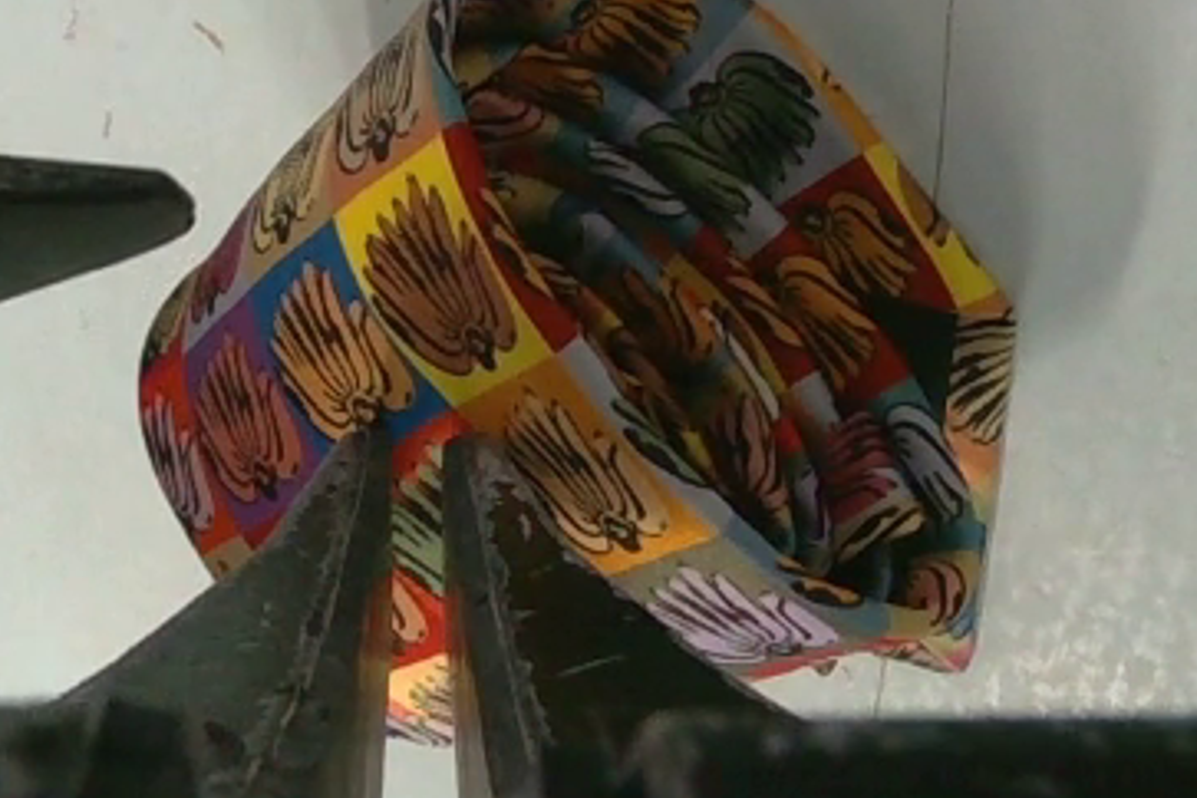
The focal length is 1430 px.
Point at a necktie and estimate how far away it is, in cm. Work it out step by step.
Position in the image: (595, 252)
Edge pixels: (310, 130), (903, 659)
Apparent size = √((903 - 310)² + (659 - 130)²) = 795 px
True size ≈ 9.0 cm
Depth = focal length × true size / apparent size = 1430 × 9.0 / 795 = 16.2 cm
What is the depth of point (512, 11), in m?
0.158
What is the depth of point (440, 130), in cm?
13.6
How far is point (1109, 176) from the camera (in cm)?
14.8
